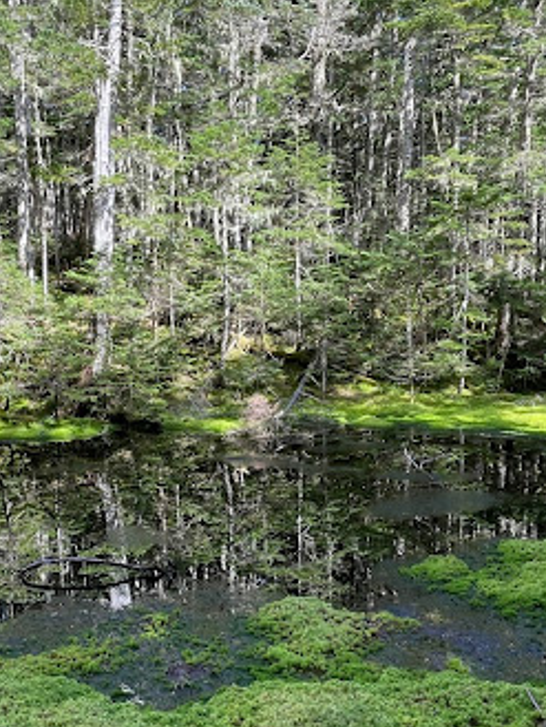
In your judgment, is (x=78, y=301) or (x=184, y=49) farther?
(x=184, y=49)

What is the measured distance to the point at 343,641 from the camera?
6.31 meters

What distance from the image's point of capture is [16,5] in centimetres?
2111

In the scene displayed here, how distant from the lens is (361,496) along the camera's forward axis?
11.5 metres

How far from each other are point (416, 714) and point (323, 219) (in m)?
18.1

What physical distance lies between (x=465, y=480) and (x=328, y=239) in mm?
8986

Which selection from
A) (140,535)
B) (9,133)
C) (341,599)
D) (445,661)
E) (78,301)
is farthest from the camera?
(9,133)

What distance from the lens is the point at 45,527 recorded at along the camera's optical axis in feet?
30.8

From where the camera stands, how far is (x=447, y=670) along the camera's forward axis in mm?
5827

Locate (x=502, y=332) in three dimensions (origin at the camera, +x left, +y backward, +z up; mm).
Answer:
(-7187, -22922, 856)

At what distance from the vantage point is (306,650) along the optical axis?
6060 mm

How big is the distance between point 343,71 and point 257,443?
62.2ft

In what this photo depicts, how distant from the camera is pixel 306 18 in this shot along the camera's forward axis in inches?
926

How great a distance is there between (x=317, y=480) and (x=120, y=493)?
3643 millimetres

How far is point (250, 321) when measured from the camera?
72.9ft

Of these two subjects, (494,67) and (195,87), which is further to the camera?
(195,87)

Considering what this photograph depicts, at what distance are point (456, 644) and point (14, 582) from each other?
4898mm

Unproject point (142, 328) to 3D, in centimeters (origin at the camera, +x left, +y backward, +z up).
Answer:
(387, -1917, 95)

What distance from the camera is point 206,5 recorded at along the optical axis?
24966 mm

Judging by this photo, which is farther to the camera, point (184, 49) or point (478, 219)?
point (184, 49)

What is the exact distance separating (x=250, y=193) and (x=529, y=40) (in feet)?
31.6

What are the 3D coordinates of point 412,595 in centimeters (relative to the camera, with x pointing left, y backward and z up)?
(-150, -753, -261)

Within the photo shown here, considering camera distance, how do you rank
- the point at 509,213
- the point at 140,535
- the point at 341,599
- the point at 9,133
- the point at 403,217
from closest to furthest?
the point at 341,599 → the point at 140,535 → the point at 509,213 → the point at 403,217 → the point at 9,133
